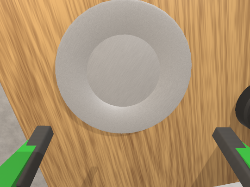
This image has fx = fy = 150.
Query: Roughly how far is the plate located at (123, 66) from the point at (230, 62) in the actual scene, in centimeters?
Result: Roughly 16.3 cm in a straight line.
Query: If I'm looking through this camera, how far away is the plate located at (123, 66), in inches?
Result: Depth: 8.8 in.
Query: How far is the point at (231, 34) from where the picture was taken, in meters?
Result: Depth: 0.226 m.
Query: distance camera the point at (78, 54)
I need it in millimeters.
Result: That's 206 mm.
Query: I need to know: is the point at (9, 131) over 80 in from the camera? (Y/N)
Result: N
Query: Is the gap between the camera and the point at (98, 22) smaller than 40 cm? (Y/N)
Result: Y
